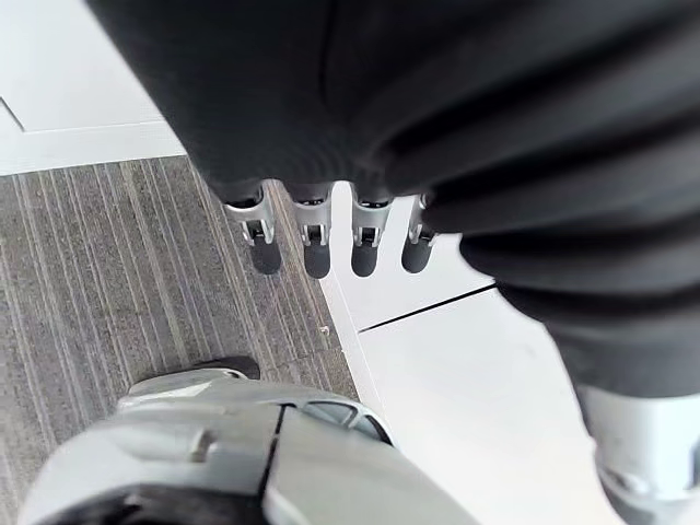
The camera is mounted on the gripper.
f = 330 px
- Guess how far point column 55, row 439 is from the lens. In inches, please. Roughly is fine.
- Estimated at 19 in.
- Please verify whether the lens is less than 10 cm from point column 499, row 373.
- no
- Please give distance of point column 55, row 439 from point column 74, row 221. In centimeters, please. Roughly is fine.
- ~33 cm
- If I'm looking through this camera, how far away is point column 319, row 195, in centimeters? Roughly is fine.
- Around 12 cm.
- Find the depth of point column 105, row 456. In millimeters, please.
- 99 mm from the camera.
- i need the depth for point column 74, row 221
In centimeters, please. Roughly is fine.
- I'd say 53 cm.
